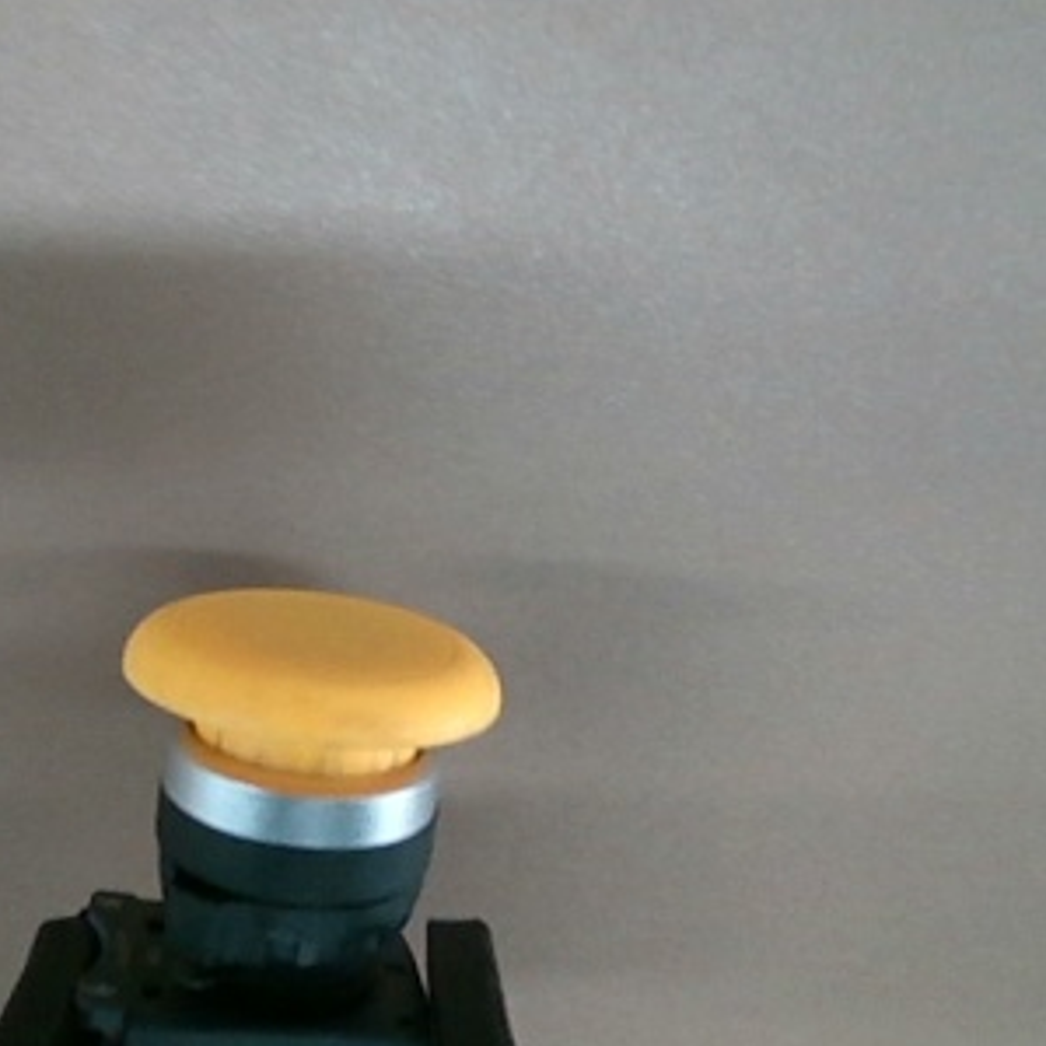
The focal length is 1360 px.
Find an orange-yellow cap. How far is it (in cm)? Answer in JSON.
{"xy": [295, 683], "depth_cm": 13.5}
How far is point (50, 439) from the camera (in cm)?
18.0
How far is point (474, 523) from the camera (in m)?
0.188
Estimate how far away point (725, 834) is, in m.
0.199
